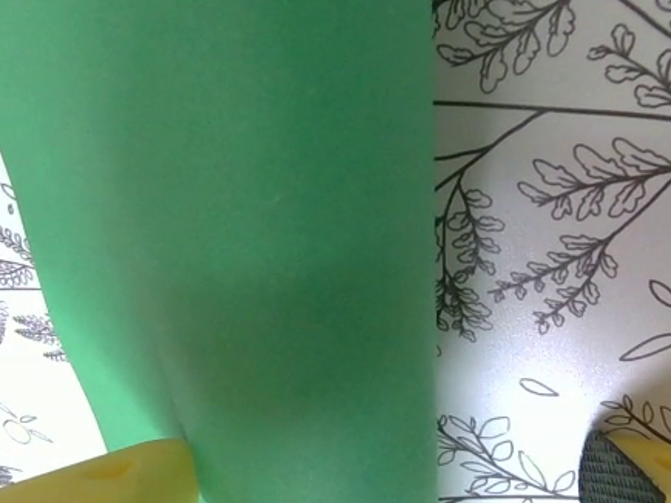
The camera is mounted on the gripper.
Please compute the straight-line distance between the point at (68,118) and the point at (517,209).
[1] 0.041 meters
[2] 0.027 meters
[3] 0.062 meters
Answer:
3
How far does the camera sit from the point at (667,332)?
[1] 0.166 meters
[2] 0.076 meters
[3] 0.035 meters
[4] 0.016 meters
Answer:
2
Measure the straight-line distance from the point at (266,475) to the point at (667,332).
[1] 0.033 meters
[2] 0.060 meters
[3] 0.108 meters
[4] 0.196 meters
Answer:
2
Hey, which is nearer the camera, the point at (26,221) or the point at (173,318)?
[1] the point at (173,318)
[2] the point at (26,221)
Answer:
1
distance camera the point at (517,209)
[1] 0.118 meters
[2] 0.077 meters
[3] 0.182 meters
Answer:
2
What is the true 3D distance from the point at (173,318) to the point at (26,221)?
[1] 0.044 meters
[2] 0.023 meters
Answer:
1
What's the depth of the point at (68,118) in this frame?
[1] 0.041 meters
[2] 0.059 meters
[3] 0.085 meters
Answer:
3
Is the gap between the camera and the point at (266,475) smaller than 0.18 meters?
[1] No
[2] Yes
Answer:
2
